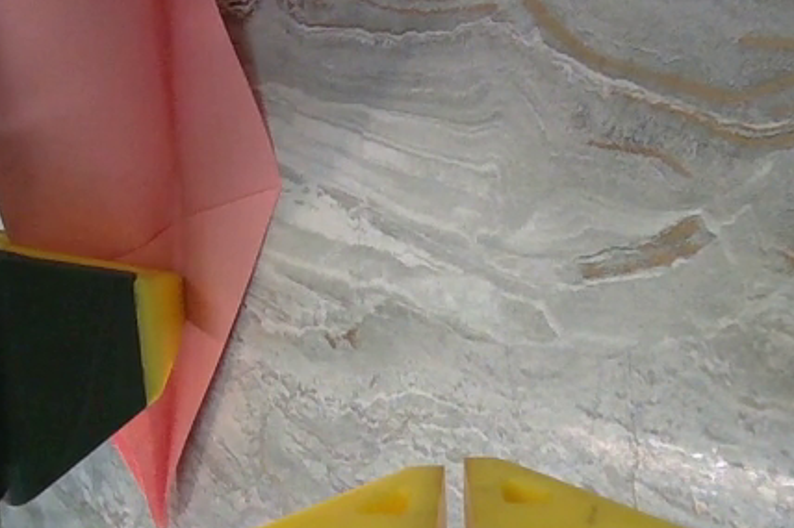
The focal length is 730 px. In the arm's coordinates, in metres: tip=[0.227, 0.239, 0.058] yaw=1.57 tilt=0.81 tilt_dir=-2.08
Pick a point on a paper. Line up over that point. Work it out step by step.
Paper: at (117, 125)
Spot straight below the gripper: (623, 410)
Offset right in the image ≈ -0.130 m
Offset up in the image ≈ 0.054 m
Image right, in the arm's axes = (cos(yaw), sin(yaw)) = (cos(1.57), sin(1.57)) = (0.001, 1.000)
Image up, in the arm's axes = (-sin(yaw), cos(yaw)) = (-1.000, 0.001)
Move = offset right × image right + offset up × image up = -0.130 × (0.001, 1.000) + 0.054 × (-1.000, 0.001) = (-0.054, -0.130) m
New position = tip + move = (0.227, 0.239) + (-0.054, -0.130) = (0.173, 0.109) m
Distance to move = √((-0.054)² + (-0.130)²) = 0.141 m
Lined up already (within 0.02 m)? 0.141 ≥ 0.02, so no
